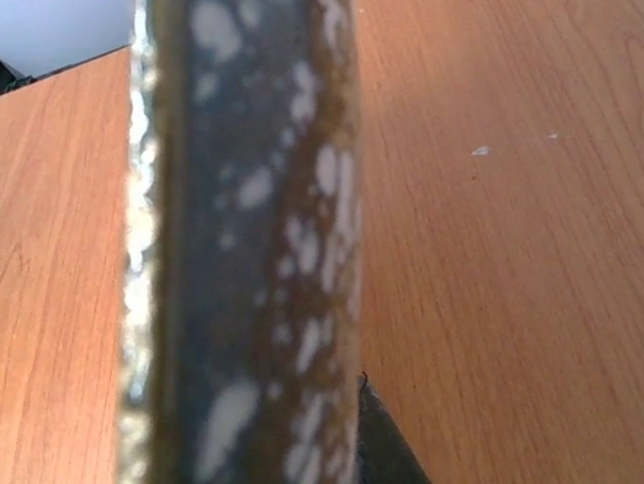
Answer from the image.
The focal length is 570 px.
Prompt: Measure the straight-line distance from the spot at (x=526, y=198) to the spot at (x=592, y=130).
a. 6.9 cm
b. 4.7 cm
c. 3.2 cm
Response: b.

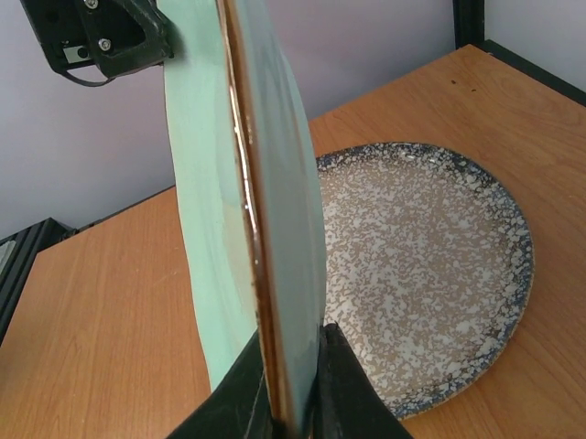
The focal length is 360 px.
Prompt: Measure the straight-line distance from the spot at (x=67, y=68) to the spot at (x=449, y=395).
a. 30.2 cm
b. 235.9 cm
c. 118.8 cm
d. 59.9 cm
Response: a.

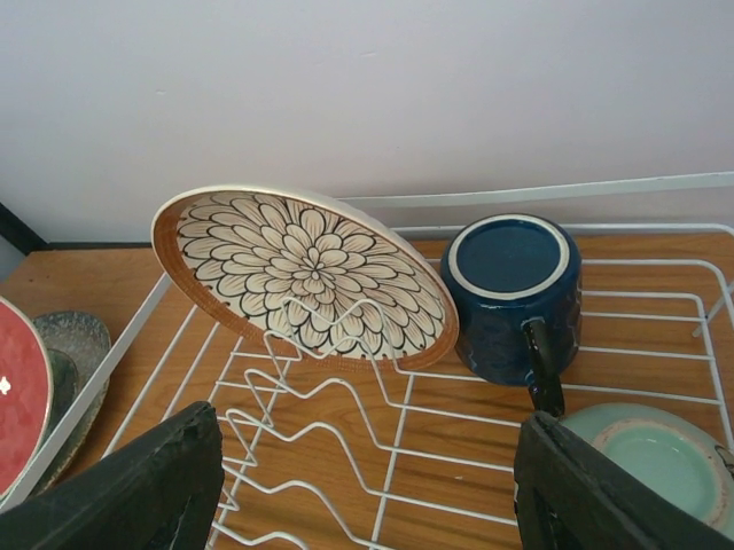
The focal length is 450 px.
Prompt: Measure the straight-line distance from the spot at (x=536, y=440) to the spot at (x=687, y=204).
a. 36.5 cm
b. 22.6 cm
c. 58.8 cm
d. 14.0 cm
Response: a.

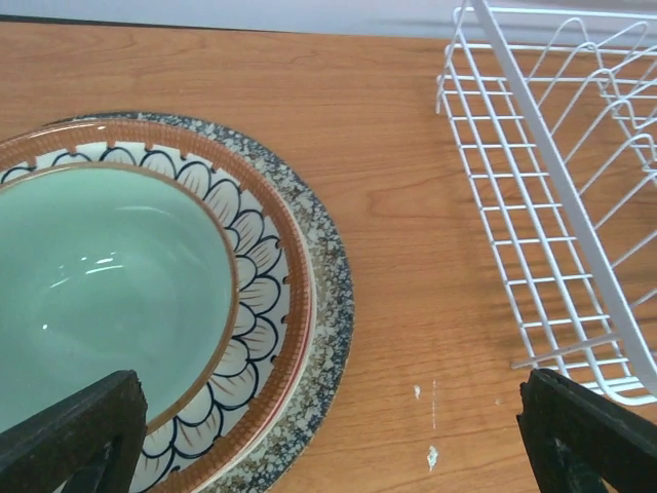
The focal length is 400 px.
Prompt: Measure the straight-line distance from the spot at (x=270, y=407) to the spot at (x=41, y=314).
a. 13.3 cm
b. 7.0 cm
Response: a.

